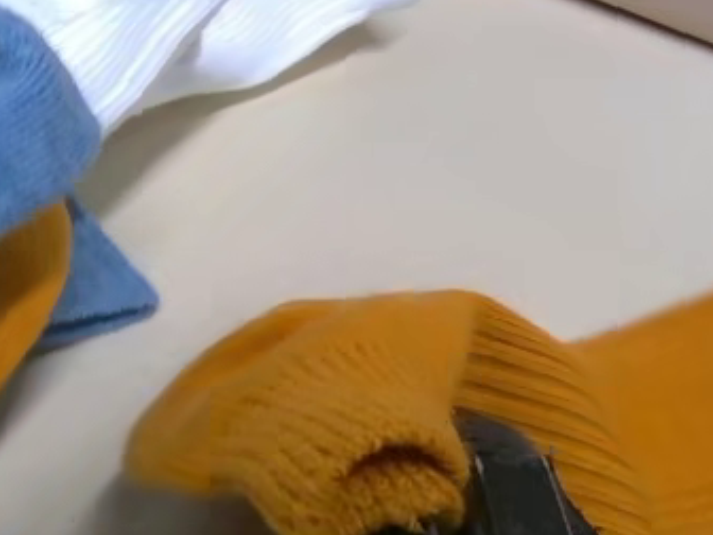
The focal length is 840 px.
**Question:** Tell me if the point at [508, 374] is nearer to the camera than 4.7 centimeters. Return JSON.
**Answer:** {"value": false}

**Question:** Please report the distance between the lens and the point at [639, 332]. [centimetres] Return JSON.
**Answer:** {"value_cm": 16.4}

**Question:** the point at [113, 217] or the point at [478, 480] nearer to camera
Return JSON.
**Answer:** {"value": "point at [478, 480]"}

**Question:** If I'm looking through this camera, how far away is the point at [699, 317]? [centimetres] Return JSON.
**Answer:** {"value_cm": 16.2}

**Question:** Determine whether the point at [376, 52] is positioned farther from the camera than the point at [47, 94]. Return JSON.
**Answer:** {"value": true}

